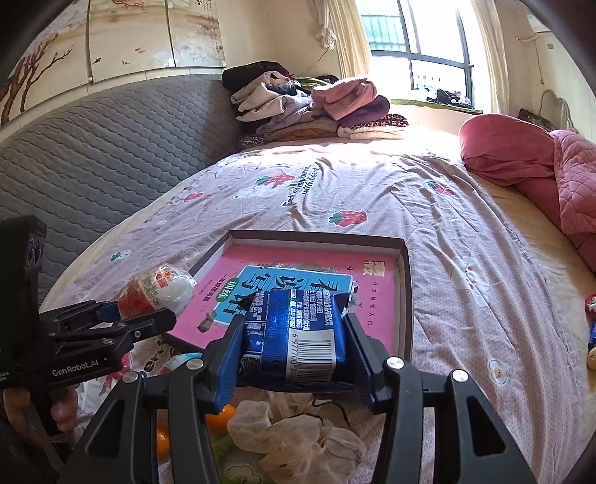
Prompt: Looking at this photo, is pixel (168,271) farther from the camera than pixel (195,215)? (Y/N)
Response: N

Prompt: Can you tell how far pixel (427,196) is from the camera? No need to be exact.
Response: Pixel (427,196) sits about 44 centimeters away.

Prompt: From the camera's point of view, is pixel (235,108) more than 80 centimeters away? (Y/N)
Response: Y

Prompt: What's the as-the-crow-flies distance from pixel (195,215) to pixel (168,271)? No need to be exact.
Response: Somewhere around 42 centimeters.

Prompt: Which sits closer to the camera, pixel (377,314) or pixel (172,232), in this frame?
Response: It's pixel (377,314).

Prompt: What's the distance from my viewpoint to pixel (354,126)? No need to be exact.
Response: It's about 99 centimeters away.

Prompt: Please compute the straight-line distance between pixel (377,314) and pixel (235,108). No need to be exact.
Response: ~147 centimeters

